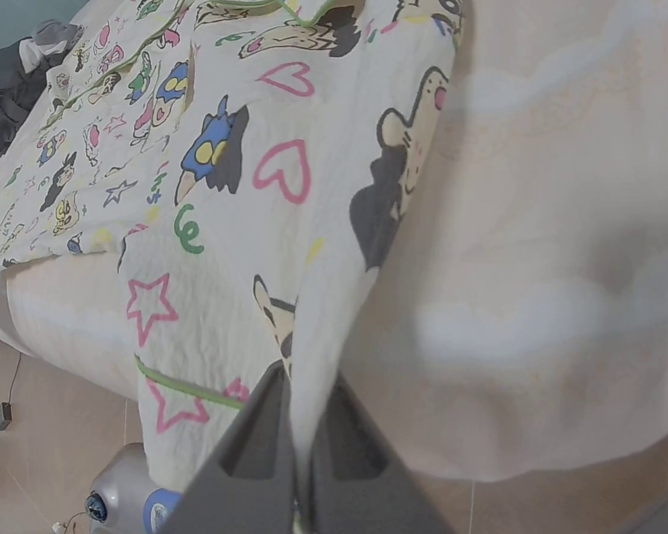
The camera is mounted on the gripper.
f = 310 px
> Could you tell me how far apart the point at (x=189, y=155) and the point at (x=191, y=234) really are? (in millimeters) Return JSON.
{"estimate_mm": 43}
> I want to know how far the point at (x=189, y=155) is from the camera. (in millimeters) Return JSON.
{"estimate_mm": 124}
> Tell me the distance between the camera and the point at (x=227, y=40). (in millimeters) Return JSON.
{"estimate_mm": 127}
